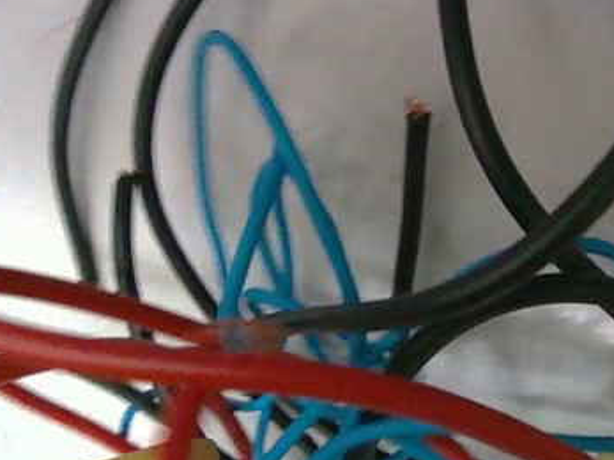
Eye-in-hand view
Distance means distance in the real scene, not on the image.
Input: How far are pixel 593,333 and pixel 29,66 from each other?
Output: ~10.9 cm
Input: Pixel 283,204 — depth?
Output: ~11.5 cm
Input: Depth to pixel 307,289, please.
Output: ~12.1 cm
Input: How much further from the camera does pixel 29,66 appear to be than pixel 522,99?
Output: ~4.6 cm
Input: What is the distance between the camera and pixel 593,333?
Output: ~9.6 cm
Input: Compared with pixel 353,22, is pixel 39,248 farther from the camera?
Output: yes
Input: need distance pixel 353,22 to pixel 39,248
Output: ~9.0 cm
